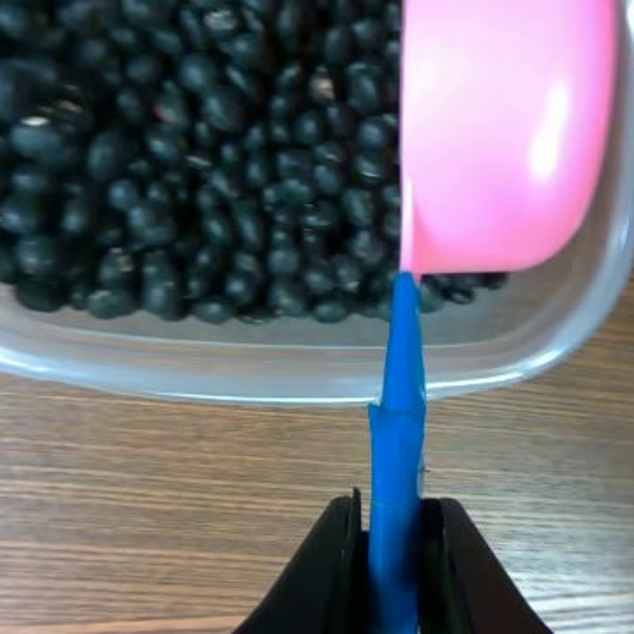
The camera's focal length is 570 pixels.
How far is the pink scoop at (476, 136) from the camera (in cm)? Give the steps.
True size ≈ 3.8 cm
Edges: (402, 136), (606, 136)
Apparent size = 606 - 402 = 204 px
Depth = focal length × true size / apparent size = 570 × 3.8 / 204 = 10.6 cm
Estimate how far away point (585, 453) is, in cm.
22.3
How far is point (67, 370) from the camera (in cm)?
11.2
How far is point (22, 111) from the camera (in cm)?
11.5
